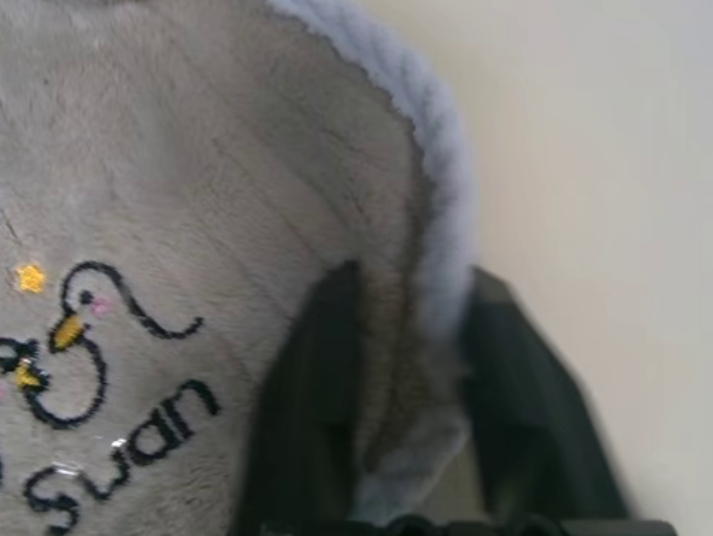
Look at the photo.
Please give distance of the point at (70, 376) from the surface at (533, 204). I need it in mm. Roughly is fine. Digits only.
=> 109
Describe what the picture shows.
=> A dark two-fingered gripper is pinching the pale edge of a plush gray-brown cloth embroidered with swan designs, a yellow star and the word "swan", against a plain off-white surface.
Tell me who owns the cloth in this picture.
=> I can't tell from the photo who owns it.
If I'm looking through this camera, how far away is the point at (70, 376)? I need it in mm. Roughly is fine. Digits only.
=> 117
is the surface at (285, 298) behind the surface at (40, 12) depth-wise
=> no
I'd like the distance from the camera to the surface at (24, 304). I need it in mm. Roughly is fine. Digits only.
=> 121
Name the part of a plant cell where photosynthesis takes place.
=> The chloroplast
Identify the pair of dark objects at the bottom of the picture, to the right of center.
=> They are the fingers of a gripper.
